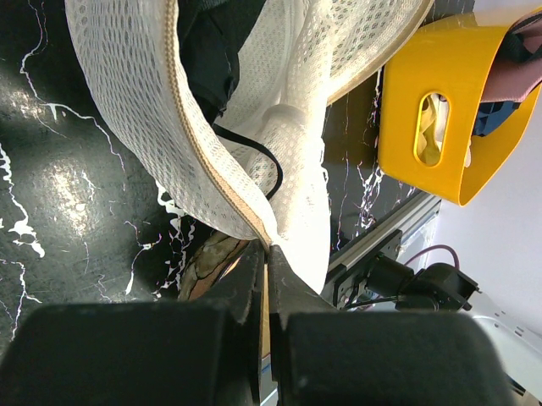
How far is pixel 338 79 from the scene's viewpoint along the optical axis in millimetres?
200

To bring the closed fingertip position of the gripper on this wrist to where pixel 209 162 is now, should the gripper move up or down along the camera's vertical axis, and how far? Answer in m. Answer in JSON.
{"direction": "up", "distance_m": 0.034}

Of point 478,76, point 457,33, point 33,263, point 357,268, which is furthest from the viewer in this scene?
point 357,268

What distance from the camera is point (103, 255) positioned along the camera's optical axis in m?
0.222

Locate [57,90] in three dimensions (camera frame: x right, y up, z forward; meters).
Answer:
(-0.114, 0.061, 0.173)

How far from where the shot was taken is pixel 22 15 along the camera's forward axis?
15.4cm

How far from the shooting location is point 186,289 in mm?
235

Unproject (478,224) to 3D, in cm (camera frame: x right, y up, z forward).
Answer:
(45.0, -4.0, 71.2)

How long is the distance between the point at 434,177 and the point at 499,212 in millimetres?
402

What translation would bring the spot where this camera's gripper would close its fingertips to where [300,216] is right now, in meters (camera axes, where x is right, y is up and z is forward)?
(0.016, 0.014, 0.018)

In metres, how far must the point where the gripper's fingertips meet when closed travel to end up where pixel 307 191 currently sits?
0.041

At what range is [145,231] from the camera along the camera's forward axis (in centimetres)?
23.9

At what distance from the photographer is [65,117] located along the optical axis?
18.0 cm

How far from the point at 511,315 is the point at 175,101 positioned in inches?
35.15

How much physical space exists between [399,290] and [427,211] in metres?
0.248

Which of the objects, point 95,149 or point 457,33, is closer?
point 95,149

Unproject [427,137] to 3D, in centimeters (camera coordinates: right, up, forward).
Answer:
(18.0, 8.0, 38.1)

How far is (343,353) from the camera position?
0.105 feet

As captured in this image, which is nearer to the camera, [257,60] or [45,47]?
[45,47]

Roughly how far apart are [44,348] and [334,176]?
38.0 centimetres

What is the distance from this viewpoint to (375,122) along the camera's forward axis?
1.387ft

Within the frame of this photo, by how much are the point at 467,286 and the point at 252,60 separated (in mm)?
439

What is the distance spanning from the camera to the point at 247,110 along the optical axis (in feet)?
0.765

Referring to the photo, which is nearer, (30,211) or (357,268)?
(30,211)

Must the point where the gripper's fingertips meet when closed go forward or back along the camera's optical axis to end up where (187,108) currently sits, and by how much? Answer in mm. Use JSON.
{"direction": "back", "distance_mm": 49}

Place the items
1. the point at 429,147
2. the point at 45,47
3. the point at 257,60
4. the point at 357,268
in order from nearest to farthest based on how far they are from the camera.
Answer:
the point at 45,47 < the point at 257,60 < the point at 429,147 < the point at 357,268

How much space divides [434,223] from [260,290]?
30.66 inches
